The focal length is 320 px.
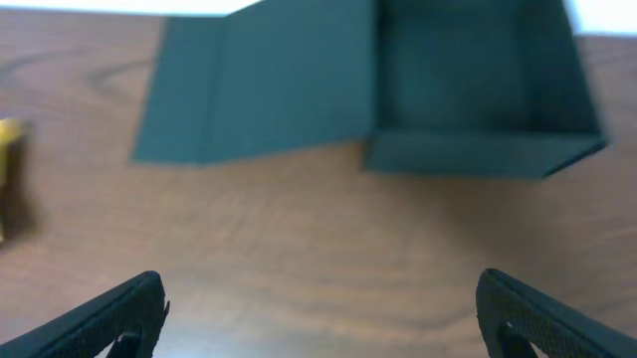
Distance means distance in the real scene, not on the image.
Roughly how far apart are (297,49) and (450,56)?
7.02 inches

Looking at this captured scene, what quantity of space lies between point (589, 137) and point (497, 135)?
0.07 m

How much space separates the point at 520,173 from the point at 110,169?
40.8 cm

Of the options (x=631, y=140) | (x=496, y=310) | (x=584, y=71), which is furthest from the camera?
(x=631, y=140)

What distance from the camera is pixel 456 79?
35.8 centimetres

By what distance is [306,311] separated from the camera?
0.28 m

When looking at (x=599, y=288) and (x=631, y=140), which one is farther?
(x=631, y=140)

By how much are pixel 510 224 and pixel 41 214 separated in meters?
0.46

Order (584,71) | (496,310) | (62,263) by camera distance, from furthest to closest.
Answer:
(62,263), (584,71), (496,310)

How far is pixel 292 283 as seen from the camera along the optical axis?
290mm

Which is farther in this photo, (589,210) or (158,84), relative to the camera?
(158,84)

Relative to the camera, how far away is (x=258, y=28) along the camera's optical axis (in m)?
0.36

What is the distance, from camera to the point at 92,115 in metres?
0.35

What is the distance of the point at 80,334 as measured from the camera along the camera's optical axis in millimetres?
65

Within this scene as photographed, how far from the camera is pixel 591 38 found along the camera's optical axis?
37.3cm

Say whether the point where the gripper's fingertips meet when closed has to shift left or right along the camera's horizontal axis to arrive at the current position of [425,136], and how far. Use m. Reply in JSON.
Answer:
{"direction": "right", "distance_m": 0.086}

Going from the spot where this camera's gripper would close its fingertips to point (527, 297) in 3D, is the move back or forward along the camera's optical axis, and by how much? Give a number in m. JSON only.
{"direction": "back", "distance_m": 0.021}

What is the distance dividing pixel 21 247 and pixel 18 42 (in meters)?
0.26

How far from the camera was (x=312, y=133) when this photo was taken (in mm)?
289

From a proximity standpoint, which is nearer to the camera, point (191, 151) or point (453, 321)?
point (453, 321)

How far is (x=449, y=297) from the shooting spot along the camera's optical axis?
0.28 meters

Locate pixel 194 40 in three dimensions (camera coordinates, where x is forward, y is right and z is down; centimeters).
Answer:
(38.2, -14.4, -16.3)

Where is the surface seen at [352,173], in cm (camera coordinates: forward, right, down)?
(32.4, 3.7, -0.4)

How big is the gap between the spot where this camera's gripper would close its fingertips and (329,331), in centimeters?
20.7

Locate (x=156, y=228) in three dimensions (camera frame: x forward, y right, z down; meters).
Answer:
(0.309, -0.152, 0.049)

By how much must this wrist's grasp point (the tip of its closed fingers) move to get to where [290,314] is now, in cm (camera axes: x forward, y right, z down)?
(18.7, -2.2, 8.5)

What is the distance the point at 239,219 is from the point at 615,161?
0.38 m
